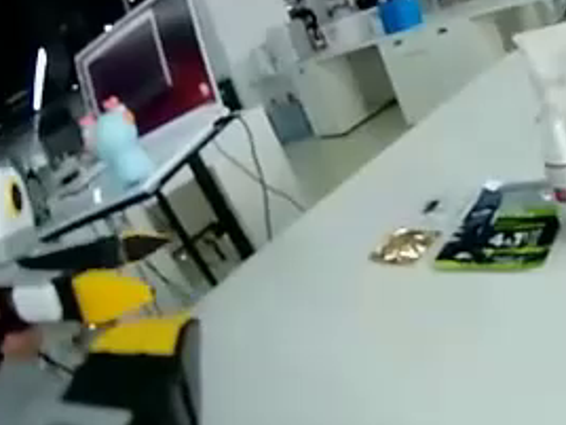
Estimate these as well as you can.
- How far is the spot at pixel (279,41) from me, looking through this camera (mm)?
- 4009 millimetres
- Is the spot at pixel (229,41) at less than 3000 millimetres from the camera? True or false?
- false
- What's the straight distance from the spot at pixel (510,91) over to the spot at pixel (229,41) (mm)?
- 4084 millimetres
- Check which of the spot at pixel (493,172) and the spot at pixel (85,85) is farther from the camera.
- the spot at pixel (85,85)
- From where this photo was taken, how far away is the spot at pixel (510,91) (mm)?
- 743 millimetres
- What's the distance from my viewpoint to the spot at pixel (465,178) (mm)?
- 535 millimetres
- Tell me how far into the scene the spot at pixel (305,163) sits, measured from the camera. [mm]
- 3766 millimetres
